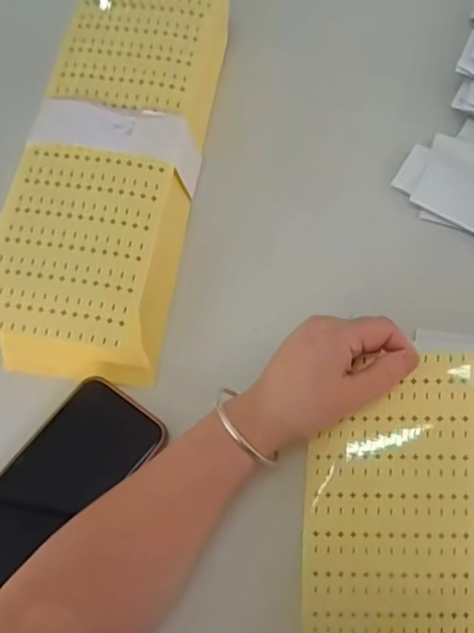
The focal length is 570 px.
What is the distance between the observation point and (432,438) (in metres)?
0.351

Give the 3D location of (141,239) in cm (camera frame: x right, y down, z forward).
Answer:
(-6.7, -5.1, 43.0)

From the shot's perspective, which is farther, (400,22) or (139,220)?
(400,22)

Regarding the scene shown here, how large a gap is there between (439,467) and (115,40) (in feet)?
1.355

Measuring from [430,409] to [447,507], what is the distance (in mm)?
64

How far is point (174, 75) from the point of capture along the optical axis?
490mm

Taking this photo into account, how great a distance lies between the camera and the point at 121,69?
0.493 meters

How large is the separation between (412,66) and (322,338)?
0.507 metres

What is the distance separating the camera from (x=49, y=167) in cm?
45.8

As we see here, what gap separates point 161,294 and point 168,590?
211 millimetres

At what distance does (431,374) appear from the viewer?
14.36 inches

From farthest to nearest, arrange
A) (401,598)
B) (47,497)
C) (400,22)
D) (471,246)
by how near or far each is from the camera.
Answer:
(400,22), (471,246), (47,497), (401,598)

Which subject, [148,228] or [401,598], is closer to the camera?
[401,598]

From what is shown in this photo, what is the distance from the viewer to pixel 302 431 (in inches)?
14.35

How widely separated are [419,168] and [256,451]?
281mm

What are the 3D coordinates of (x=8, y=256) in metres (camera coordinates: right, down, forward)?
(-0.160, -0.039, 0.432)

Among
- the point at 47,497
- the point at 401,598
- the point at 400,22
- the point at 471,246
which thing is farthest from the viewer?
the point at 400,22

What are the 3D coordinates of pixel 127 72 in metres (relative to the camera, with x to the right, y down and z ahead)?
(-0.082, -0.184, 0.491)

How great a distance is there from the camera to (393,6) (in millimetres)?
705

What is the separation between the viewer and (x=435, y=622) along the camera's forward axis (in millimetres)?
325

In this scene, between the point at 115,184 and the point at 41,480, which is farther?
the point at 115,184

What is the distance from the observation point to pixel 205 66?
504 millimetres

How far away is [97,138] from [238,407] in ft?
0.773
